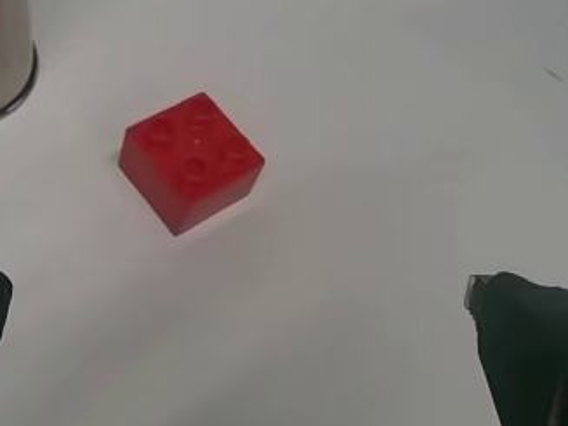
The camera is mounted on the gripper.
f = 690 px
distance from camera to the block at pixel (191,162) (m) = 0.208
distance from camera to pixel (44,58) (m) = 0.235
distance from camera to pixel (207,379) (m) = 0.193
